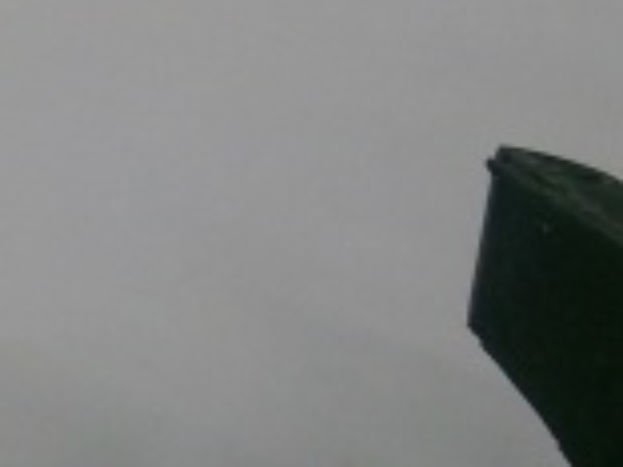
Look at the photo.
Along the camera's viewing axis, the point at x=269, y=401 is 16.9 cm out.
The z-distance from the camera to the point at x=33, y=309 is 18.0 cm.
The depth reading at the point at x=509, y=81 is 24.2 cm.
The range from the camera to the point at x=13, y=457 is 15.6 cm.
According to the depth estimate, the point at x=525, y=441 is 16.6 cm from the camera.
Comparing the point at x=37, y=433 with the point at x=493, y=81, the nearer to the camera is the point at x=37, y=433.
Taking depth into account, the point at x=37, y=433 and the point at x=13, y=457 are 0.6 cm apart.
